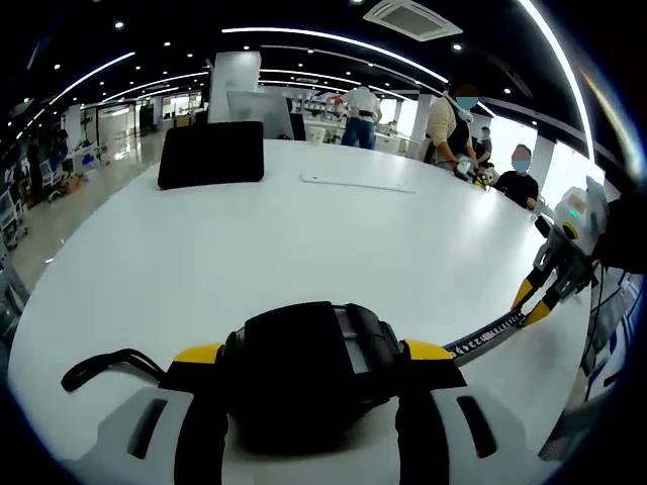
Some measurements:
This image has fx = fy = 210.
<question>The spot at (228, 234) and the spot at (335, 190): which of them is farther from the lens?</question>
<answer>The spot at (335, 190) is the farther one.</answer>
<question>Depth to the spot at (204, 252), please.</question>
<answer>Approximately 214 mm.</answer>
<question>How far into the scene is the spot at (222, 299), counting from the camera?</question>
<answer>Somewhere near 169 mm.</answer>
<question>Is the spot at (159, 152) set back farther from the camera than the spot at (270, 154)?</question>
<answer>Yep.</answer>
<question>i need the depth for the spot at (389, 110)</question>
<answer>Roughly 5234 mm from the viewpoint.</answer>
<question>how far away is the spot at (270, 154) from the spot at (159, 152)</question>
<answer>My estimate is 4513 mm.</answer>
